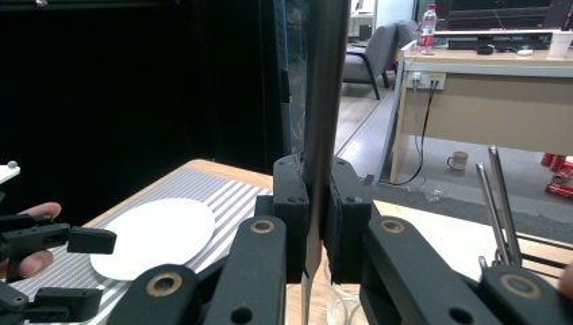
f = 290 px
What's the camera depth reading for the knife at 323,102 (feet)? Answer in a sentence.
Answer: The camera is 0.2 ft from the knife at 323,102.
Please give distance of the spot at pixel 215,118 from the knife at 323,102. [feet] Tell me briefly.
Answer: Around 5.6 ft.
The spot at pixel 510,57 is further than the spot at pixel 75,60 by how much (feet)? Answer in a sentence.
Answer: The spot at pixel 510,57 is 0.8 ft farther back.
